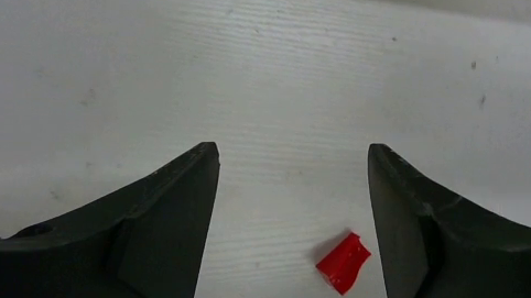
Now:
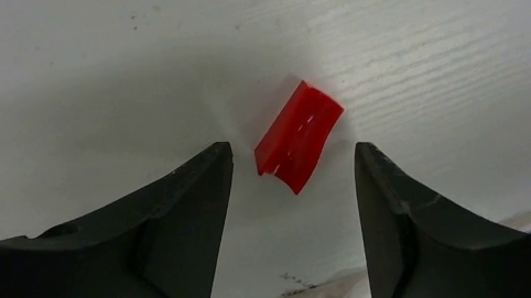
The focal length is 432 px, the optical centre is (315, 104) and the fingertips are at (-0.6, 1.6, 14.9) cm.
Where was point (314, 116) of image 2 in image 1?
[353, 253]
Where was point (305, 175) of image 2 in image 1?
[346, 286]
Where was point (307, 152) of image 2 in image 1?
[349, 272]
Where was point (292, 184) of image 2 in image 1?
[339, 289]
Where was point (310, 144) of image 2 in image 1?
[350, 268]
